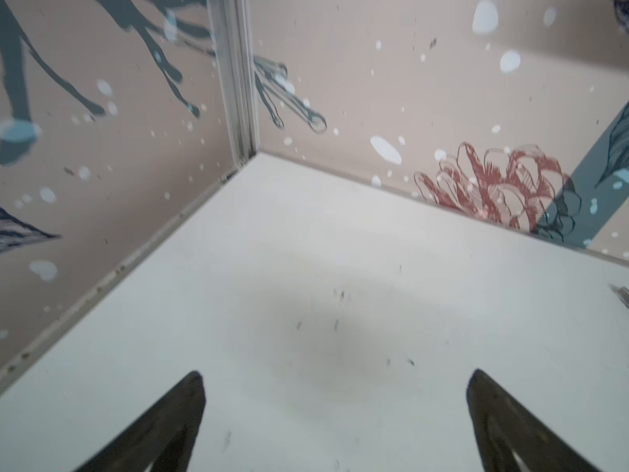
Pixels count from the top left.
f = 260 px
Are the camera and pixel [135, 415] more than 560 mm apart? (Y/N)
N
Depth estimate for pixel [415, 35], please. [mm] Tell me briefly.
About 347 mm from the camera.
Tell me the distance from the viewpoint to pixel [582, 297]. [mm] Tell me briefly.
Maybe 330 mm.
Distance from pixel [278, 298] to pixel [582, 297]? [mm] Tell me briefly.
About 401 mm apart.
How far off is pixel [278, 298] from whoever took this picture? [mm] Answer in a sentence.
It's about 309 mm away.
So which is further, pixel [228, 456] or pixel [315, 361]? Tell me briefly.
Looks like pixel [315, 361].
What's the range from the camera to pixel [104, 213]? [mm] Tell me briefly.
About 343 mm.
